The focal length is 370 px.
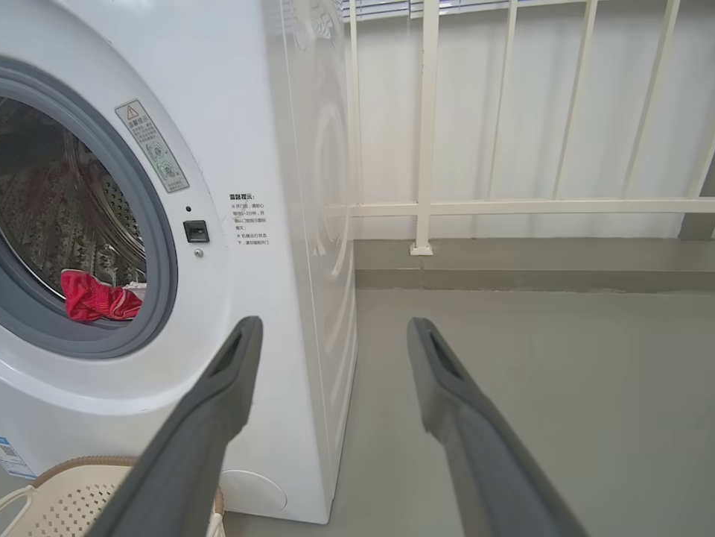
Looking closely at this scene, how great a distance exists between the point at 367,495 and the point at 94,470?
0.432 m

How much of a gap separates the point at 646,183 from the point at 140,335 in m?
1.468

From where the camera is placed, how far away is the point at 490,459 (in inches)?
2.56

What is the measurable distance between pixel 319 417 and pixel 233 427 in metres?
0.399

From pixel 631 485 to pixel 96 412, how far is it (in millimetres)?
840

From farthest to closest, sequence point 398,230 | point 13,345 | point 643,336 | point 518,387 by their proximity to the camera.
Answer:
1. point 398,230
2. point 643,336
3. point 518,387
4. point 13,345

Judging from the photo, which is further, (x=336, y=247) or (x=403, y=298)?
(x=403, y=298)

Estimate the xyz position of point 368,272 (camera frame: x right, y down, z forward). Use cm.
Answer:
(3.2, 1.5, 127.2)

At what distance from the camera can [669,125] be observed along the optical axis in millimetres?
1163

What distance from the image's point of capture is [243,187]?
1.023ft

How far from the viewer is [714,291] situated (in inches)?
44.93

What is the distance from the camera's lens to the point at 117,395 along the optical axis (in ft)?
1.510

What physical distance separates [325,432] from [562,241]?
125.2 cm

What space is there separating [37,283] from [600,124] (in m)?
1.490

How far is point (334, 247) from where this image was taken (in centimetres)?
53.8

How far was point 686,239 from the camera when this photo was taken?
1.325 metres

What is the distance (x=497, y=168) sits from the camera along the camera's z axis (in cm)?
129.2

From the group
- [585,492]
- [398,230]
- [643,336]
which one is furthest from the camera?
[398,230]

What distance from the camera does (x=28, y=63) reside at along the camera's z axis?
0.986 feet

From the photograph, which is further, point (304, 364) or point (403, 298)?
point (403, 298)

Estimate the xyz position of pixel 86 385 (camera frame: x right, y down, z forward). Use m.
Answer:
(-0.379, 0.163, 0.461)

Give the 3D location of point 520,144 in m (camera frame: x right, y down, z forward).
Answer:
(0.529, -0.403, 1.276)

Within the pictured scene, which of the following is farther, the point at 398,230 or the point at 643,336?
the point at 398,230
